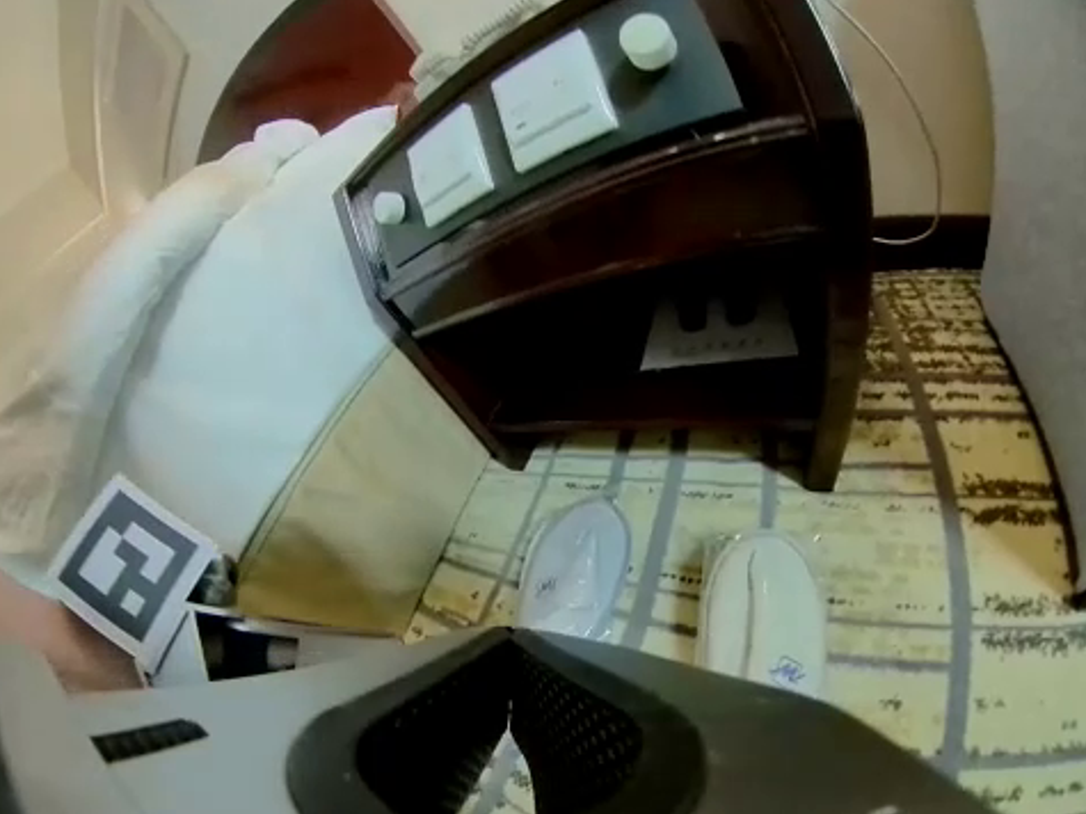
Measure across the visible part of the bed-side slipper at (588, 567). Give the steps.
True size ≈ 11.7 cm
Edge pixels: (527, 556), (624, 574)
Size in pixels = sqrt((624 - 527)^2 + (574 - 556)^2) = 99 px
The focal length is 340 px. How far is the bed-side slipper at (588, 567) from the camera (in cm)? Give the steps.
Depth = focal length * true size / size in pixels = 340 * 11.7 / 99 = 40.2 cm
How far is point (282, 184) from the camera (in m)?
0.343
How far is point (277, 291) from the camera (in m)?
0.354
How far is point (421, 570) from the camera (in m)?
0.548
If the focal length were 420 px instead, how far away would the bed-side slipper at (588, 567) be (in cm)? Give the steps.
Depth = focal length * true size / size in pixels = 420 * 11.7 / 99 = 49.6 cm
